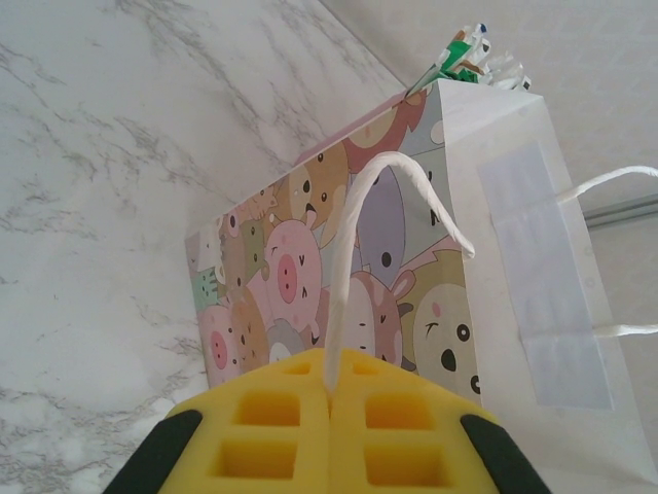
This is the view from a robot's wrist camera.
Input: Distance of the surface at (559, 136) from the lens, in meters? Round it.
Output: 0.71 meters
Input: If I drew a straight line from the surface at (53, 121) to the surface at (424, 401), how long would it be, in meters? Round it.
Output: 0.35 meters
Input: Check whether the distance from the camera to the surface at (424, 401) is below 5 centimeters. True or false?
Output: false
